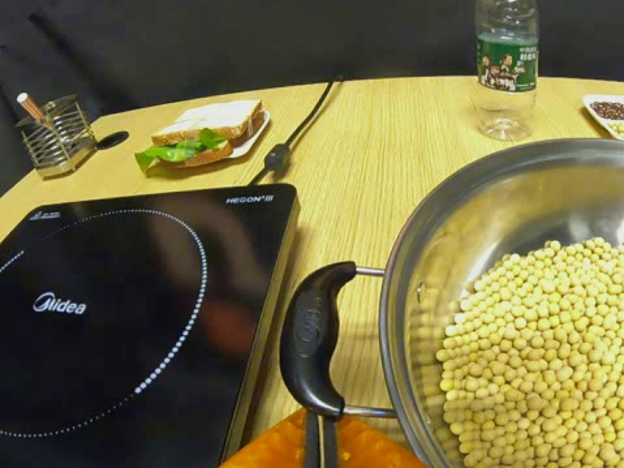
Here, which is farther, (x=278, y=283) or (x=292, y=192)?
(x=292, y=192)

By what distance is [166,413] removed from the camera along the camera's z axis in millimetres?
153

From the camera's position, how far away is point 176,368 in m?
0.173

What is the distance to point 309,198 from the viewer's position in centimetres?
36.2

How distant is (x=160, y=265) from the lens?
0.232m

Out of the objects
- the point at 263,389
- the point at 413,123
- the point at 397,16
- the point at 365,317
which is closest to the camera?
the point at 263,389

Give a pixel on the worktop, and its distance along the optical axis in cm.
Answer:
(378, 144), 42.4 cm

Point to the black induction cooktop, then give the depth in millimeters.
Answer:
(93,326), 198 millimeters

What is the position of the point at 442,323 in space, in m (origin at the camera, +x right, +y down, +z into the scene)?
(0.071, 0.056, 0.214)

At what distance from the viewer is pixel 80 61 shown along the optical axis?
67.9 cm

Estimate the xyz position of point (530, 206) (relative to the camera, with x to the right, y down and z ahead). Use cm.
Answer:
(13.7, -1.9, 23.5)

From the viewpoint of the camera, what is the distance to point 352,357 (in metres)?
0.224

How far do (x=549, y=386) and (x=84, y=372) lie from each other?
23.1 centimetres

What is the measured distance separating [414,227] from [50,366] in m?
0.204

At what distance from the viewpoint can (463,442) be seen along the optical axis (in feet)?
0.531

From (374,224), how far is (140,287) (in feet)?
0.591

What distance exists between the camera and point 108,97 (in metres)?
0.737

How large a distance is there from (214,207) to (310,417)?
181 millimetres
